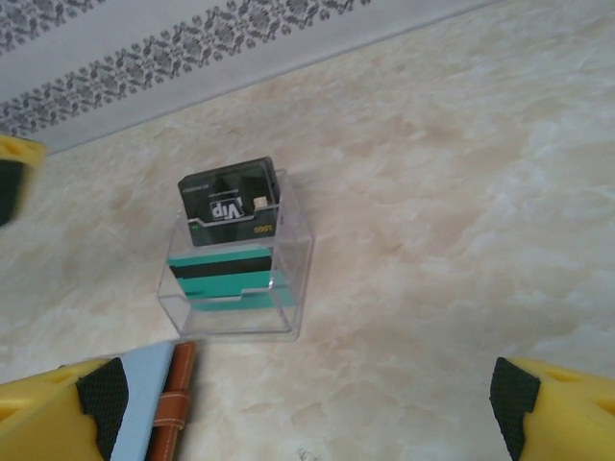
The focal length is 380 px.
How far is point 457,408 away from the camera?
8.16 inches

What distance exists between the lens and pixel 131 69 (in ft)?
2.04

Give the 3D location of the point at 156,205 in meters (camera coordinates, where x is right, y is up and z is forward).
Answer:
(-0.187, 0.037, 0.466)

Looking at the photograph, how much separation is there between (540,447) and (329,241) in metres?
0.25

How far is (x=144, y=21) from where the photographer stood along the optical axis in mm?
560

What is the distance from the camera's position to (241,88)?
58.0cm

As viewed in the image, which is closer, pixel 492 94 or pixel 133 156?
pixel 492 94

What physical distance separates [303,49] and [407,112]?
0.26 metres

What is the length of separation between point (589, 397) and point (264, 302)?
231 millimetres

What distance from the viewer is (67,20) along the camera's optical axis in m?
0.57

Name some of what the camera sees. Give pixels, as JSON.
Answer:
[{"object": "clear card box", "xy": [295, 269]}]

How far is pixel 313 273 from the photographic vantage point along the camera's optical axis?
1.001 feet

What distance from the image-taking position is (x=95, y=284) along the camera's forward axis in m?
0.41

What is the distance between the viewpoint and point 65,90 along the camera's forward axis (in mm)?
670

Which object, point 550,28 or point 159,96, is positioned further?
point 159,96

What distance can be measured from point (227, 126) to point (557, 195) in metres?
0.41

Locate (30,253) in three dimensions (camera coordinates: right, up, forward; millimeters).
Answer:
(-387, -26, 521)

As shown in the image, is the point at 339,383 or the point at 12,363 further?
the point at 12,363
